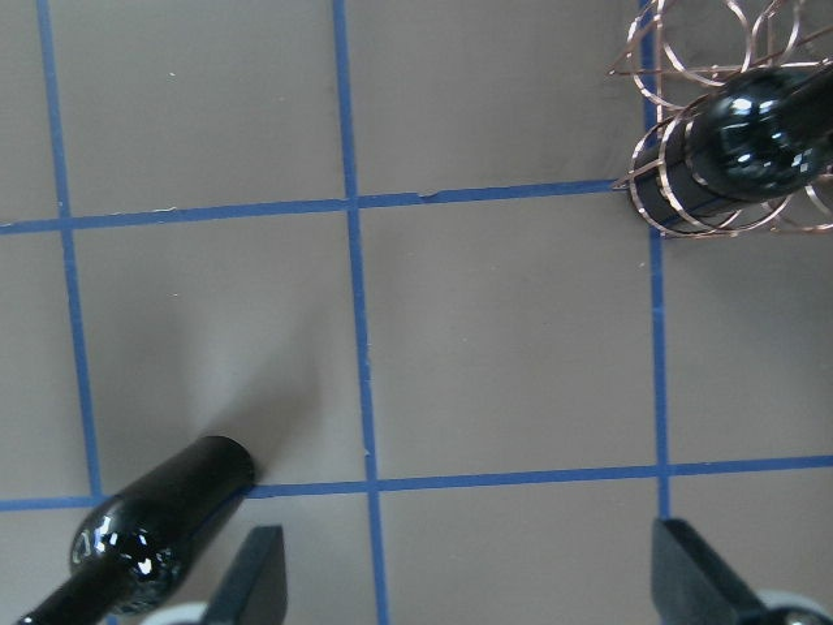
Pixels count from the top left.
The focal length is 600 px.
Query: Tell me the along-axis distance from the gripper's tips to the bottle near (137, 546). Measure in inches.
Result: 6.9
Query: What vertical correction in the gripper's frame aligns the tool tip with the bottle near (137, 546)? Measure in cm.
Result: down: 9.2
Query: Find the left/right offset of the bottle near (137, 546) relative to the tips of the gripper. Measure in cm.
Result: left: 17.4
